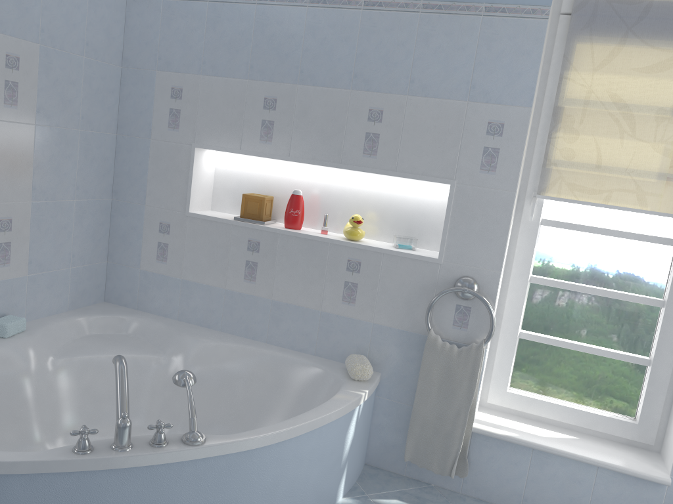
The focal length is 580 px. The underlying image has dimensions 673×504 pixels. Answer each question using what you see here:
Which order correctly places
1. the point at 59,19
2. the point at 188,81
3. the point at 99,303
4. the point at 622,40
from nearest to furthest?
the point at 622,40 → the point at 59,19 → the point at 188,81 → the point at 99,303

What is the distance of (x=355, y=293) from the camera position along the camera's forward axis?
2623 millimetres

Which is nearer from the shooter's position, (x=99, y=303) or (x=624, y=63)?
(x=624, y=63)

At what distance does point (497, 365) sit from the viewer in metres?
2.63

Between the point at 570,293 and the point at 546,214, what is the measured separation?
35cm

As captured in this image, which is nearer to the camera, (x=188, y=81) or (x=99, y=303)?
(x=188, y=81)

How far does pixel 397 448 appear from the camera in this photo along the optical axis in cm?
264

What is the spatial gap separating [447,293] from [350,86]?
98 centimetres

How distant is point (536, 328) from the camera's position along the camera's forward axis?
2.57 meters

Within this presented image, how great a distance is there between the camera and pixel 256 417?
104 inches

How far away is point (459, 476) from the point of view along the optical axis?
2.52 meters

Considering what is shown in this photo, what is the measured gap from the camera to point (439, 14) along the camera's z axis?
2.37 metres

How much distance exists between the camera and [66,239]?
278 centimetres

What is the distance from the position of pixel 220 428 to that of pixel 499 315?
136 centimetres

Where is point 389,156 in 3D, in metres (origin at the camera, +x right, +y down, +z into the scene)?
(0.23, -0.41, 2.50)

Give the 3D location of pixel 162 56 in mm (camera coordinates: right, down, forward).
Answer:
(-844, -949, 2830)

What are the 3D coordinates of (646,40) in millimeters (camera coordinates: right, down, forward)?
(1214, -830, 2282)

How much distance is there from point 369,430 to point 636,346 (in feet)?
3.94

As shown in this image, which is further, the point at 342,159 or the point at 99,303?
the point at 99,303

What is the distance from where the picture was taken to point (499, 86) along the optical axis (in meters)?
2.32

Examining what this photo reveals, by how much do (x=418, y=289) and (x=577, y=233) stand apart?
71cm

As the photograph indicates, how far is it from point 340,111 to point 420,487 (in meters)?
1.69

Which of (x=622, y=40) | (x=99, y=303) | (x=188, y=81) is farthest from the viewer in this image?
(x=99, y=303)
